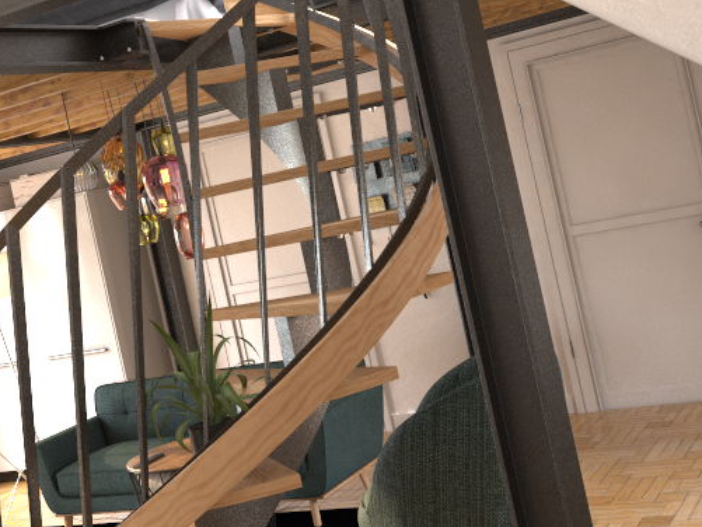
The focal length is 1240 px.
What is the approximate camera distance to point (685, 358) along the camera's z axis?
24.7ft

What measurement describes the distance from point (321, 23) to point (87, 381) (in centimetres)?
420

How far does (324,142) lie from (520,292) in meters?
5.57

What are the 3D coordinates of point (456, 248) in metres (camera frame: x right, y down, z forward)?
(0.23, -0.03, 2.83)

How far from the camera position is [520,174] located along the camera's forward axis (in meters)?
7.77

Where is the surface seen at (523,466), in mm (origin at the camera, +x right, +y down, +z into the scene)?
(388, 459, 2906)

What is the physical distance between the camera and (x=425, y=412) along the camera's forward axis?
4.58m

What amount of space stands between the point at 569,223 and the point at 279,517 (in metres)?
2.52

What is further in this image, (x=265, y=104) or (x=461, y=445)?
(x=265, y=104)

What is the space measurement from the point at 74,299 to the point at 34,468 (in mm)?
570

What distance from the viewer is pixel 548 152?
7.65 metres

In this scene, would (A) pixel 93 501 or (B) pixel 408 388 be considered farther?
(B) pixel 408 388

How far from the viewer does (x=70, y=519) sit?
7.17 m

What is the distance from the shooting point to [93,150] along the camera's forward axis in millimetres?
3658

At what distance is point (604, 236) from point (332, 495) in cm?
225

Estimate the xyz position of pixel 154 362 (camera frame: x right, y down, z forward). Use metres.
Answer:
(-1.41, 0.71, 8.91)

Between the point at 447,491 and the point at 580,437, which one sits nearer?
the point at 447,491

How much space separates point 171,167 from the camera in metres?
5.81

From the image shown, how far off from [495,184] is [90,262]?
6.17 metres

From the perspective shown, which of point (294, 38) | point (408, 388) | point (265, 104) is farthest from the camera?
point (408, 388)

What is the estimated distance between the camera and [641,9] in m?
0.84

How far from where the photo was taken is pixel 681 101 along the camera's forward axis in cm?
729

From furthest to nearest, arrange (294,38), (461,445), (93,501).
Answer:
(93,501), (294,38), (461,445)
